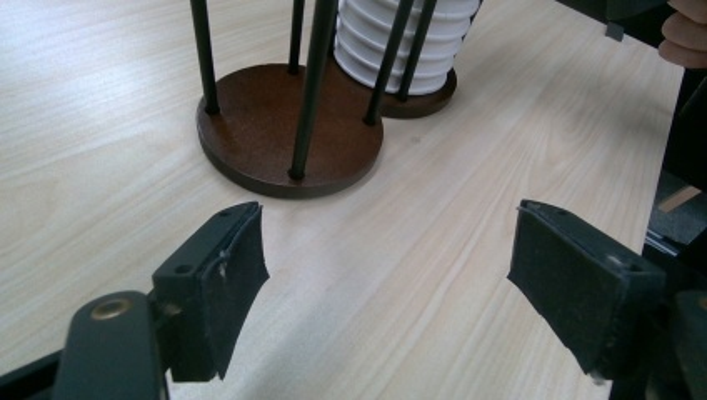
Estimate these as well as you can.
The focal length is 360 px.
For this photo, is the spot at pixel (337, 307) or the spot at pixel (546, 55) closer to the camera?
The spot at pixel (337, 307).
the spot at pixel (512, 175) or the spot at pixel (501, 365) nearer to camera
The spot at pixel (501, 365).
Depth reading at the spot at pixel (362, 345)? In centimeters, please.
About 14.9cm.
